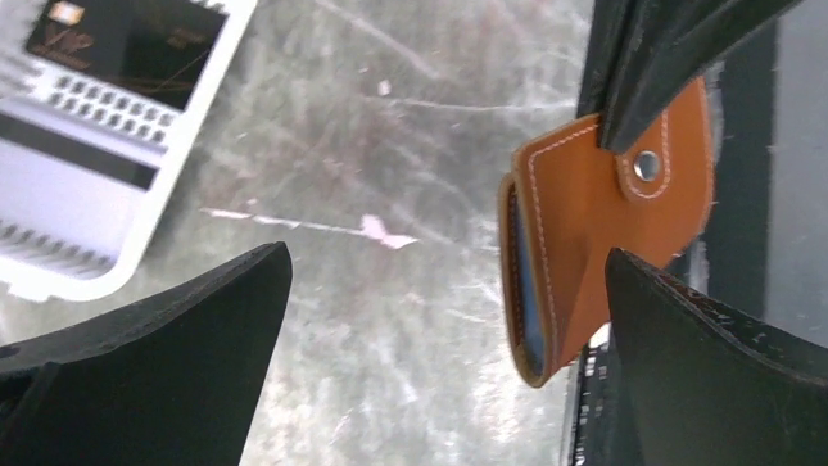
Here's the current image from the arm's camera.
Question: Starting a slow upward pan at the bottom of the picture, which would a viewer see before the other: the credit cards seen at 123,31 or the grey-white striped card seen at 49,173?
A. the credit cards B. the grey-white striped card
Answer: B. the grey-white striped card

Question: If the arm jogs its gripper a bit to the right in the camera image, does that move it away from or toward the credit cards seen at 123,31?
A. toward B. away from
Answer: B. away from

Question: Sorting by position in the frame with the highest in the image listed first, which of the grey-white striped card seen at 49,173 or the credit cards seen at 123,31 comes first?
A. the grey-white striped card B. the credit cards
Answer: B. the credit cards

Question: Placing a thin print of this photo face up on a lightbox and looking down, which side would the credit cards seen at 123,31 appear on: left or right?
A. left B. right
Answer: A. left

